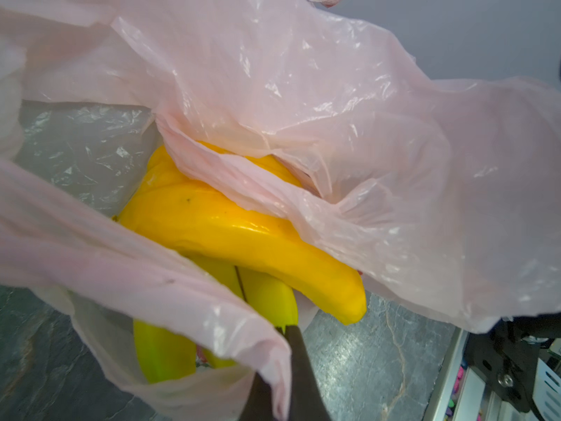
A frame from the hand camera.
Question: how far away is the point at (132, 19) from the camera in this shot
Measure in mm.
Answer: 80

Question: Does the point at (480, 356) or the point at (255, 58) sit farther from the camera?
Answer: point at (480, 356)

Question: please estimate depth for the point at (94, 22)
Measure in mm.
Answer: 84

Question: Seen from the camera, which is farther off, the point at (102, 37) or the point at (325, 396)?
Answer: point at (325, 396)

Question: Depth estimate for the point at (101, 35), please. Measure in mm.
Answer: 84

